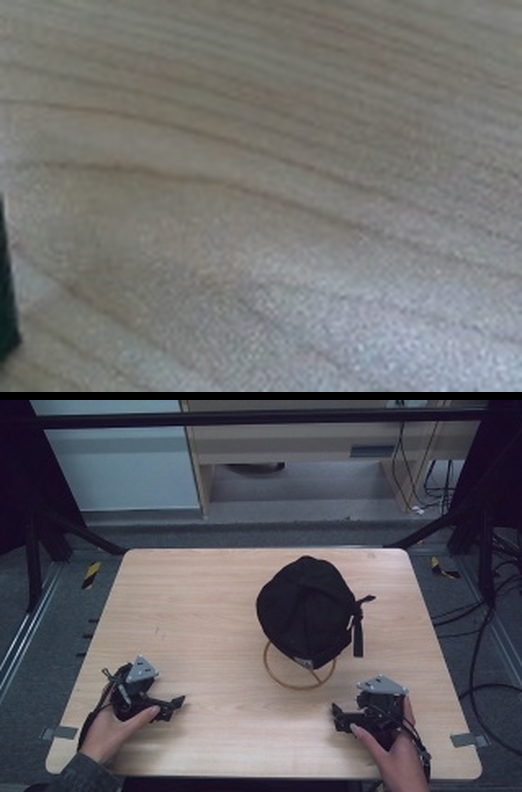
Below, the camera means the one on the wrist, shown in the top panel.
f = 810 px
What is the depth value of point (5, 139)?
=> 11.0 cm.
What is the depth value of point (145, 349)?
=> 9.7 cm.
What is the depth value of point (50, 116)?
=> 11.0 cm.
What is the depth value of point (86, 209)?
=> 10.5 cm.
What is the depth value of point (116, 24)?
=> 11.5 cm.
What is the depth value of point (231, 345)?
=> 9.7 cm.
